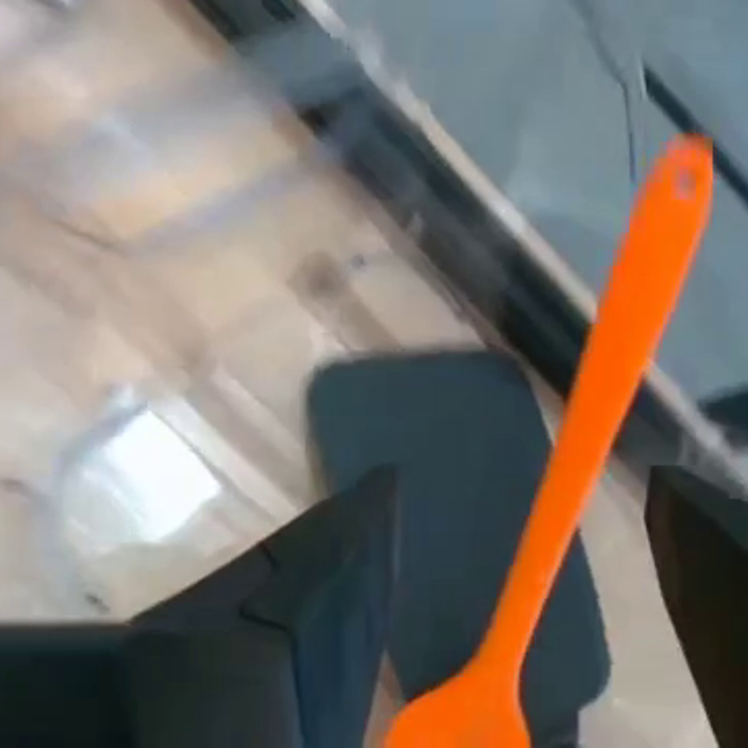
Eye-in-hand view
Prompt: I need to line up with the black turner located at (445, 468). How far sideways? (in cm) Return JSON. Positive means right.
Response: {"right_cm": -1.7}

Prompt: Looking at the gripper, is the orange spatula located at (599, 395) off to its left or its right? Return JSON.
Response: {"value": "right"}

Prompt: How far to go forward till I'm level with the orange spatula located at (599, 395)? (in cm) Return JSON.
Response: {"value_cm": 6.0}

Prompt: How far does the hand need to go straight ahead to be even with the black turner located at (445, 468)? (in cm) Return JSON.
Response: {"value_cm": 10.0}

